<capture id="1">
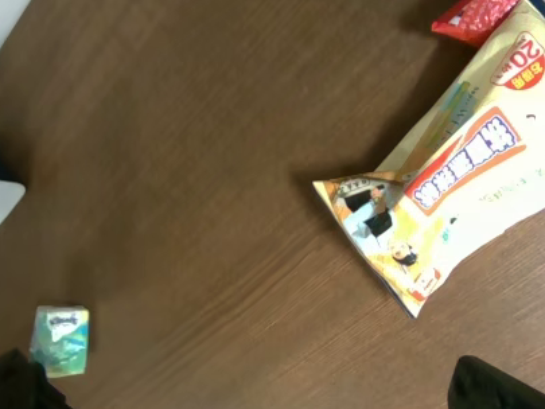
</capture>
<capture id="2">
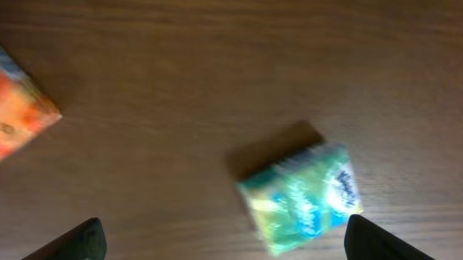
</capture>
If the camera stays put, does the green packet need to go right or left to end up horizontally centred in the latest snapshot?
Left.

